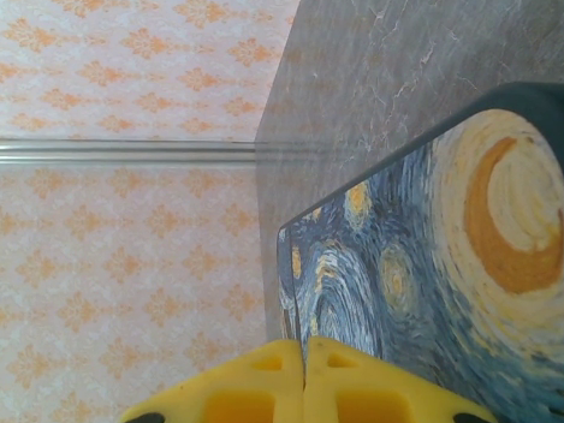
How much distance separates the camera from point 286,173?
1.785ft

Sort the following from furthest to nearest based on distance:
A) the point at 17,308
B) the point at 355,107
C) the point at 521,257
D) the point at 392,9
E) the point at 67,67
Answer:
1. the point at 17,308
2. the point at 67,67
3. the point at 355,107
4. the point at 392,9
5. the point at 521,257

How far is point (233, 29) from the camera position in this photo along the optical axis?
1.752ft

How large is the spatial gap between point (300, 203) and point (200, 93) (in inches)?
10.92

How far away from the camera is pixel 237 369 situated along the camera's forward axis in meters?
0.08

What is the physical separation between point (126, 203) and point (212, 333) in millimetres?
258

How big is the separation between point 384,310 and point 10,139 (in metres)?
0.81

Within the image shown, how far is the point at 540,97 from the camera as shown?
0.191ft

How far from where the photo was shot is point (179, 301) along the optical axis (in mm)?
777

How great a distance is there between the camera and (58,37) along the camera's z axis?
53.5 cm

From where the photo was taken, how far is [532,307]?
60mm

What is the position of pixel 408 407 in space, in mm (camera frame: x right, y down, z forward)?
(19, 29, 70)

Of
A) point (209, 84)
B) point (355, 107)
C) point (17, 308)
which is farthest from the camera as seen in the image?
point (17, 308)

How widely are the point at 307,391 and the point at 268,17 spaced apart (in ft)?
1.66

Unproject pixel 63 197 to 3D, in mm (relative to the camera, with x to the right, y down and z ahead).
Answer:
(-358, -23, 788)

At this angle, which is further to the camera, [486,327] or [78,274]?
[78,274]

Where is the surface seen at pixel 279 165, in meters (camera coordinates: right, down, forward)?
(-0.003, -0.059, 0.592)

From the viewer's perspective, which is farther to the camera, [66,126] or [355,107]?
[66,126]

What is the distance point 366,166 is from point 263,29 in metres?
0.30

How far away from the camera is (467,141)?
0.236 feet

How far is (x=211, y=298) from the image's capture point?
78.6cm

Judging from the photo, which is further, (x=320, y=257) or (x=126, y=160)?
(x=126, y=160)
